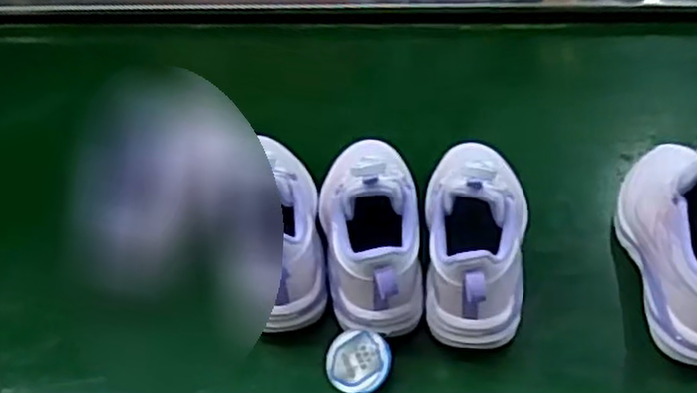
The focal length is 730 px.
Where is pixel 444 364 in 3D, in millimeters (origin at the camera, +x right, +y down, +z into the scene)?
(74, 129, 556)

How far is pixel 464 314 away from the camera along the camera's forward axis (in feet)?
1.757

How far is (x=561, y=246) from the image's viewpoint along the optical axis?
62.3 cm

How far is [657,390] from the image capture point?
52.4 cm

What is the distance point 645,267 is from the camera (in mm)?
564

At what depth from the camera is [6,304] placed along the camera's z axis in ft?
2.080

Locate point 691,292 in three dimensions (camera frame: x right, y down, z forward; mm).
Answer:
(241, 68, 505)

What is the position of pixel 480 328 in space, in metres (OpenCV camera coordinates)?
(0.096, 0.097, 0.530)

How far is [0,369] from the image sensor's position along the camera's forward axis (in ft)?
1.923

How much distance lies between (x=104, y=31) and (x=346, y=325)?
85.3 centimetres

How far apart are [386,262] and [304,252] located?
74 millimetres

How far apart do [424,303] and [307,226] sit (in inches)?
4.31

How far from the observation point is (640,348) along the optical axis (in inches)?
21.47

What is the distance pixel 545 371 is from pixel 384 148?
24.5cm

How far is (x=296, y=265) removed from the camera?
548 mm

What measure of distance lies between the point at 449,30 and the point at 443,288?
15.89 inches

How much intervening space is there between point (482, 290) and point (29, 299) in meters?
0.400

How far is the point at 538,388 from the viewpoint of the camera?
21.14 inches
